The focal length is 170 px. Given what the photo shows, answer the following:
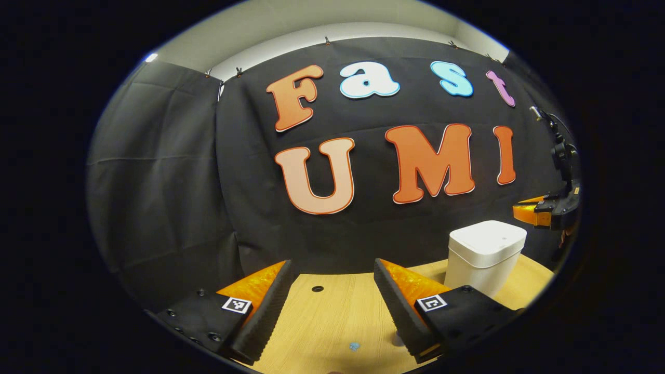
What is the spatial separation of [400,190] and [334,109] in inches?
16.48

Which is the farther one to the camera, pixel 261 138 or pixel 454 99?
pixel 261 138

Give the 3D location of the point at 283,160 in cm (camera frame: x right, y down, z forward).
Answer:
(-19.1, -14.0, 63.7)

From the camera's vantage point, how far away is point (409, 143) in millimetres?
522

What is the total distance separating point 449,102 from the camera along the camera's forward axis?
0.446 metres

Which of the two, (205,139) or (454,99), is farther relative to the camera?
(205,139)

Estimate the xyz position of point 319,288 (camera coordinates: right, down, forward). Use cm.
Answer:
(-4.8, 44.6, 56.4)

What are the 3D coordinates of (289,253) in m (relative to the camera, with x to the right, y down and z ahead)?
(-0.187, 0.317, 0.678)

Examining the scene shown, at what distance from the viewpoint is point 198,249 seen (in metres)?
0.466

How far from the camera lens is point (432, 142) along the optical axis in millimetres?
506

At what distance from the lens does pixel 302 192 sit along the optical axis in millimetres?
632

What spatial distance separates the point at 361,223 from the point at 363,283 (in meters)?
0.284

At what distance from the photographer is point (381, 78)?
0.508 m

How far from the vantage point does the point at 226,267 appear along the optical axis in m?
0.537

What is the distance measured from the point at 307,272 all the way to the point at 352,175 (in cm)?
53.3

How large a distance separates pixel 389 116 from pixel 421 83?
0.834 ft

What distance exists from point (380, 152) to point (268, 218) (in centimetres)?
53.4

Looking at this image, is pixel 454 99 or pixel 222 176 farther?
pixel 222 176

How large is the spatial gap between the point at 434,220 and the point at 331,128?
56.0 cm

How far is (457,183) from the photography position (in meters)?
0.508

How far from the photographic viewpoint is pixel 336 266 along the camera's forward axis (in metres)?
0.649
